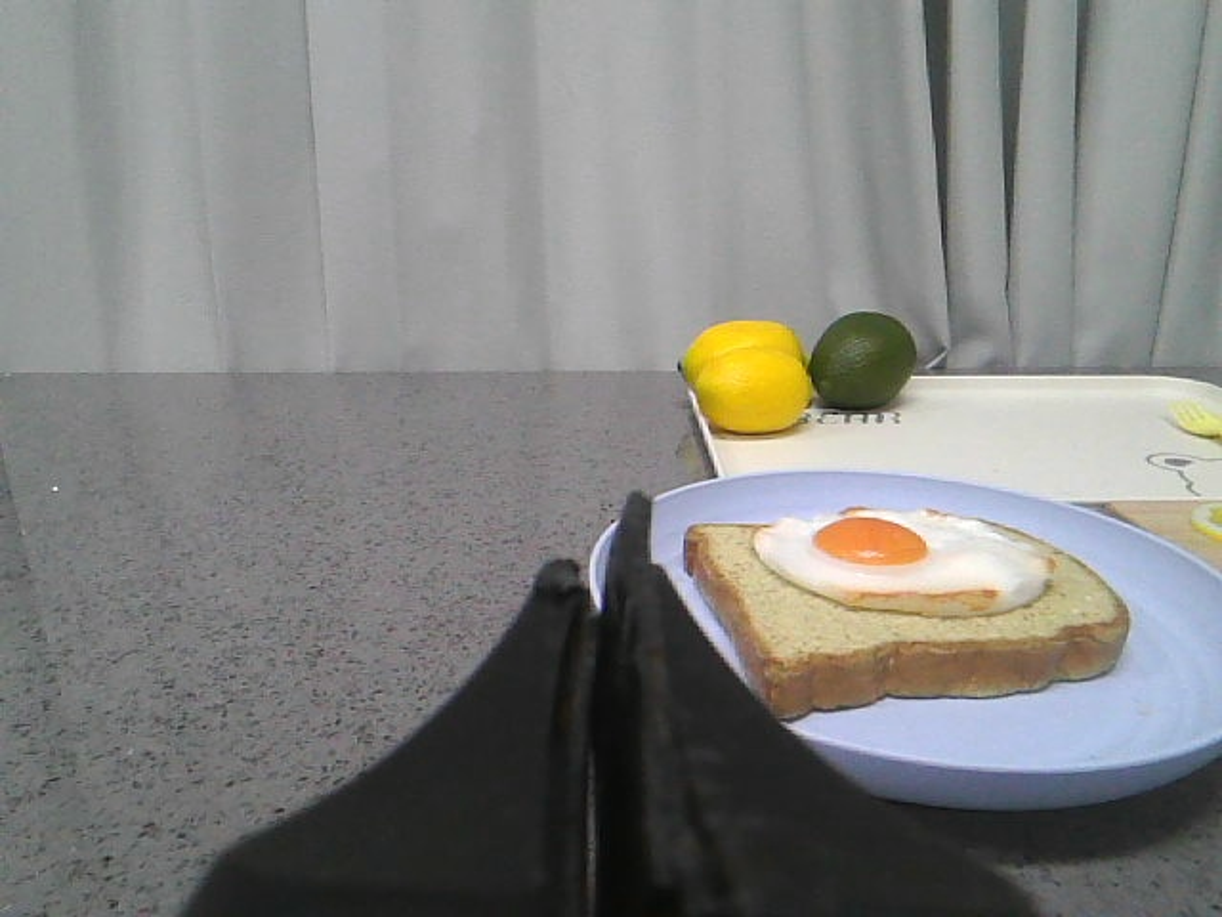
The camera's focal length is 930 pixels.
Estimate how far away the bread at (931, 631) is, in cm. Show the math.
Real span ≈ 13.3 cm
Opposite edges: (719, 617), (1121, 645)
Span in the image = √((1121 − 719)² + (645 − 617)²) = 403 px
Depth = focal length × real span ÷ span in the image = 930 × 13.3 ÷ 403 = 30.7 cm
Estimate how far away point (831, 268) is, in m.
0.79
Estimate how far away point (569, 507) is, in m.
0.49
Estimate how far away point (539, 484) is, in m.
0.52
